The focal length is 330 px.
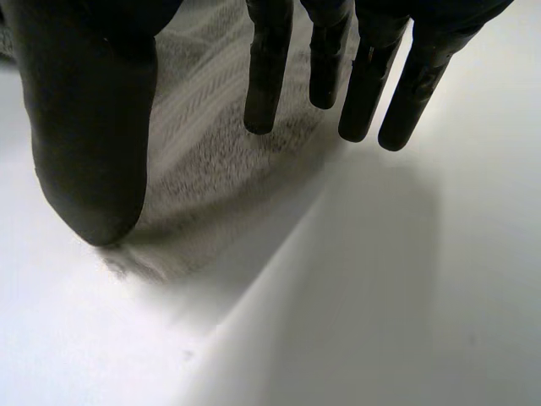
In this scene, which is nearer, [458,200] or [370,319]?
[370,319]

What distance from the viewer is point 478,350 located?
9.07 inches

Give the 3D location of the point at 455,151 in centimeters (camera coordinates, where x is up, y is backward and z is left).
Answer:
(4.5, -30.8, -17.5)

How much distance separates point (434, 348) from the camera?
231 mm

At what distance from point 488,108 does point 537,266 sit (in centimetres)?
16.3

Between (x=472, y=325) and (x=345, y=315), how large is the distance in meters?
0.091

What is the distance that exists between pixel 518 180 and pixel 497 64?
15.5 centimetres

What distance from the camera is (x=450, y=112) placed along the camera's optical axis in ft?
1.092

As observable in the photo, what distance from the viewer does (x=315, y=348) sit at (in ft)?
0.753

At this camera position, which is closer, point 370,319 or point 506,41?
point 370,319

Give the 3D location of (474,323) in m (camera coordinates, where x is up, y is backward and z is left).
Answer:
(-0.088, -0.236, -0.148)

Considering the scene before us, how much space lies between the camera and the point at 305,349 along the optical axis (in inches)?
9.05

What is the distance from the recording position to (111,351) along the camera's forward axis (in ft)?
0.747

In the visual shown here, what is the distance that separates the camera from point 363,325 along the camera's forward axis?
23.6cm

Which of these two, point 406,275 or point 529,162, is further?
point 529,162

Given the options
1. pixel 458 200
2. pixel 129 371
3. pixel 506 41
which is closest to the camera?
pixel 129 371

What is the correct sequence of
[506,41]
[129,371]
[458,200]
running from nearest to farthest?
1. [129,371]
2. [458,200]
3. [506,41]

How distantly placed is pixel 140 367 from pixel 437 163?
0.293m

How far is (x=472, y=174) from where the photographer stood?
0.968 feet

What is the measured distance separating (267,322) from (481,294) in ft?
0.529

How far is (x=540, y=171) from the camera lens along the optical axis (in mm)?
294

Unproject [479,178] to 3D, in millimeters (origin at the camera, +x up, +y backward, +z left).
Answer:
(20, -293, -188)

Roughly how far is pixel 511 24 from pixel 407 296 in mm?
381
